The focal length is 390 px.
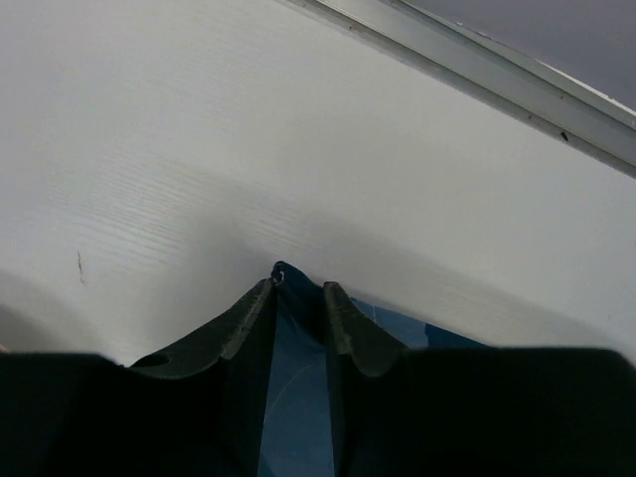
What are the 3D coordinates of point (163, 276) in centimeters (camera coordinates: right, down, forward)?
(-8.5, 1.8, 21.8)

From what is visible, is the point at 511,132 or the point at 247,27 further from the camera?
the point at 511,132

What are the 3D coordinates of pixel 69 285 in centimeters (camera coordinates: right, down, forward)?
(-13.2, 2.2, 20.7)

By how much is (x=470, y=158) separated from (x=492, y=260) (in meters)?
0.07

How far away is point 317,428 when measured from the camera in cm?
23.6

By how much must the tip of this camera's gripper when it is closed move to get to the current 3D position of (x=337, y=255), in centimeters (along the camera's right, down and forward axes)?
(2.0, -1.0, 9.2)

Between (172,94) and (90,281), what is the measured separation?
113 millimetres

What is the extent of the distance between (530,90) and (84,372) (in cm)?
32.6

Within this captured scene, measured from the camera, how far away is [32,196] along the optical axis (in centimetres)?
20.2

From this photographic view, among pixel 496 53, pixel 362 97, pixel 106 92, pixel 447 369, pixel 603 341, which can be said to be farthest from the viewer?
pixel 603 341

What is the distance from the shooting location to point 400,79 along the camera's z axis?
25.1 centimetres

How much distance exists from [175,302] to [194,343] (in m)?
0.14

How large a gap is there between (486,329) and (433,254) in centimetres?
6.7

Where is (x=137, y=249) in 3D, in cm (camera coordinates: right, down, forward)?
(-9.8, 0.3, 21.5)

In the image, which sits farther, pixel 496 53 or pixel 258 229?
pixel 496 53

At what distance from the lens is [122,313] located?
0.700 feet

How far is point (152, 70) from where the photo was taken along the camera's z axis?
21.5 centimetres

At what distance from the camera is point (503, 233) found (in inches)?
10.67

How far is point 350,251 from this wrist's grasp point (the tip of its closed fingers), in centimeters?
9.9

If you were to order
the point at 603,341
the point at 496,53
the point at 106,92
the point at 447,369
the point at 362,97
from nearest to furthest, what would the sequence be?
the point at 447,369
the point at 106,92
the point at 362,97
the point at 496,53
the point at 603,341

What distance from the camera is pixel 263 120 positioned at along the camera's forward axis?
0.753ft

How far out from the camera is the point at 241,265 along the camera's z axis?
8.97 inches

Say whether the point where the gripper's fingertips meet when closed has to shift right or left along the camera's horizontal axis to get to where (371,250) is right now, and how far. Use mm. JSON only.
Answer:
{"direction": "right", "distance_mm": 42}

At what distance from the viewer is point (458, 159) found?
26.2 centimetres

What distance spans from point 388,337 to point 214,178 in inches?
6.48

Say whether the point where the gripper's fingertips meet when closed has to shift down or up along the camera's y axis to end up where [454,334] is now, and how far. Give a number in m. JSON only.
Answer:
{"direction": "down", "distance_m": 0.043}
